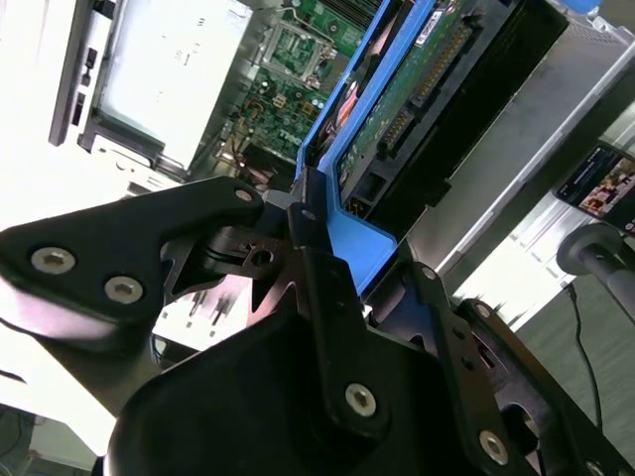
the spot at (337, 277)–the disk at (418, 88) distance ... 6.8 centimetres
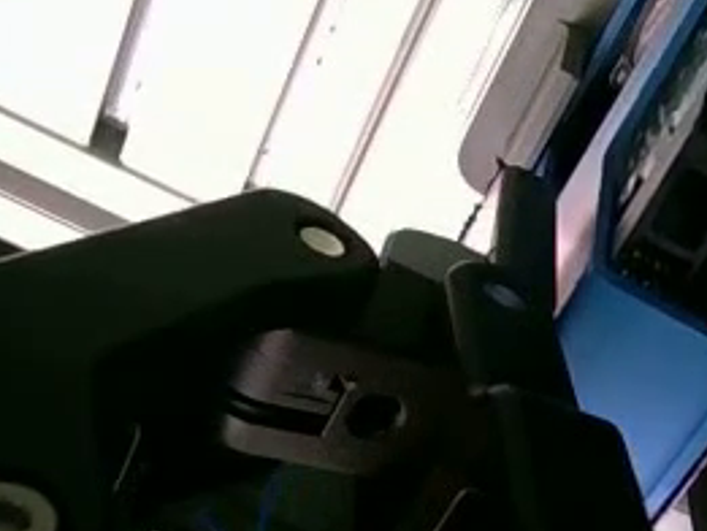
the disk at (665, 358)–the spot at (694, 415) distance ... 0.8 centimetres
